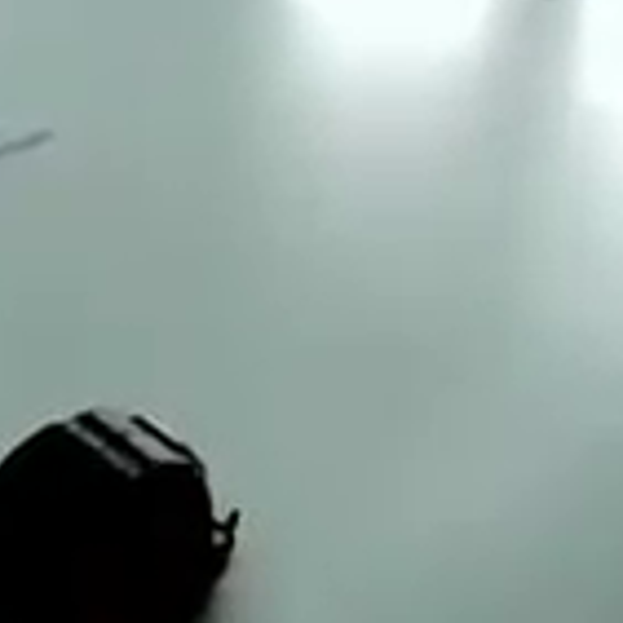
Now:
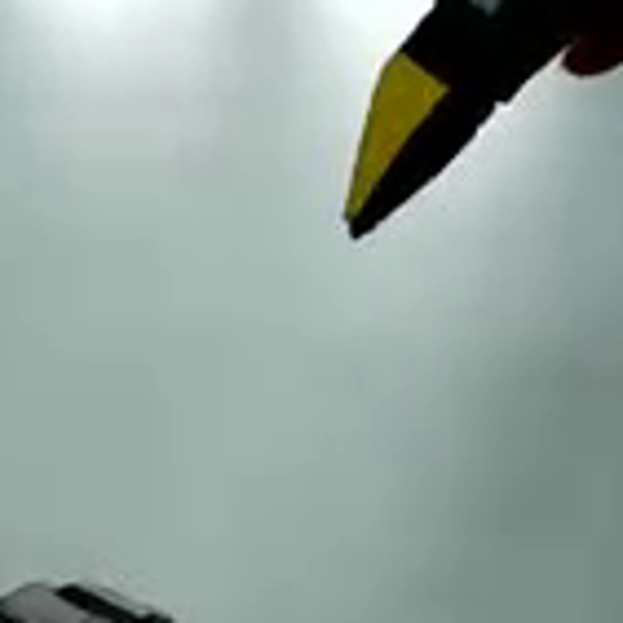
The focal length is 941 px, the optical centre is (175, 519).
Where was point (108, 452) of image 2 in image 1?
[219, 387]
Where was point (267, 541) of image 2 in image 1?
[315, 469]
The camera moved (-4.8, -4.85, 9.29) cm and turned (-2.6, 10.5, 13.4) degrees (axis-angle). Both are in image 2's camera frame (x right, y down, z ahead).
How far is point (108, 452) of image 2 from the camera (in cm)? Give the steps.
In image 1: (219, 387)
Lens distortion: small
Without the rotation = (219, 387) rotated by (2.6, -10.5, -13.4) degrees = (9, 355)
Shift in x = 9 − 108 = -99 px
Pixels from centre = 9 − 175 = -166 px
Depth = (focal length × move right − pixels from centre × move ahead) / shift = (941 × (-4.8) − (-166) × 9.29) / (-99) = (-4516.8 − (-1542.14)) / (-99) = -2974.66 / (-99) = 30.0 cm
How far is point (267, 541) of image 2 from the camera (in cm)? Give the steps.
In image 1: (315, 469)
Lens distortion: small
Without the rotation = (315, 469) rotated by (2.6, -10.5, -13.4) degrees = (123, 416)
Shift in x = 123 − 267 = -144 px
Pixels from centre = 123 − 175 = -52 px
Depth = (focal length × move right − pixels from centre × move ahead) / shift = (941 × (-4.8) − (-52) × 9.29) / (-144) = (-4516.8 − (-483.08)) / (-144) = -4033.72 / (-144) = 28.0 cm
